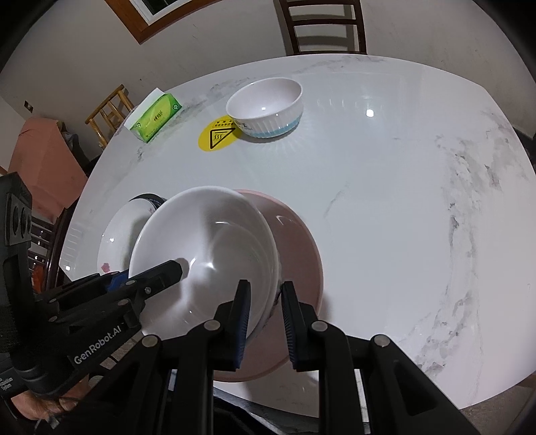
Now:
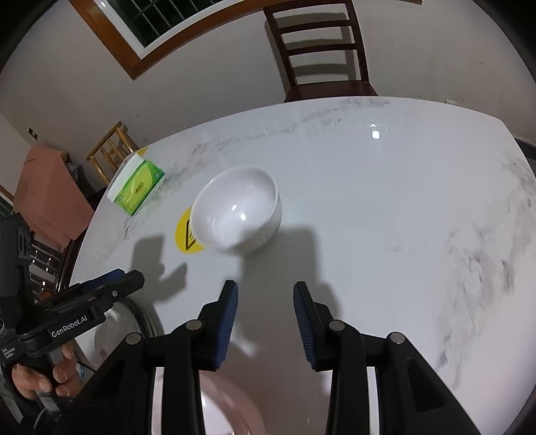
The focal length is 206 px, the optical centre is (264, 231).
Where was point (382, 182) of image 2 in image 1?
[379, 102]
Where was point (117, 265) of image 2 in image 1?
[128, 185]
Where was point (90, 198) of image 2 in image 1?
[85, 167]
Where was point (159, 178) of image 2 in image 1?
[177, 110]
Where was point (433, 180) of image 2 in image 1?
[419, 106]
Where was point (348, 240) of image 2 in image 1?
[357, 131]
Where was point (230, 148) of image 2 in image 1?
[248, 83]
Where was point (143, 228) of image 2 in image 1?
[161, 147]
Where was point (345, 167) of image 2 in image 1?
[349, 92]
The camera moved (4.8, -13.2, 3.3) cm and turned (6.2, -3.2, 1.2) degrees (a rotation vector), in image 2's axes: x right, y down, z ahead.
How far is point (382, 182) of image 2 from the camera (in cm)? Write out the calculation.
Match in image 1: (379, 102)
Lens distortion: too large to triangulate
Estimated depth ~ 24.0 cm
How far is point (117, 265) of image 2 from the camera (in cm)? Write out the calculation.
Match in image 1: (128, 185)
Lens distortion: too large to triangulate
Estimated depth ~ 37.5 cm
